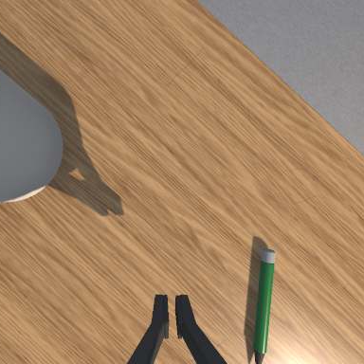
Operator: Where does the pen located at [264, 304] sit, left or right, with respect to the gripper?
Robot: right
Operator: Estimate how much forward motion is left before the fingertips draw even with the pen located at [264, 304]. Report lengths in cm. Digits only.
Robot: 3.2
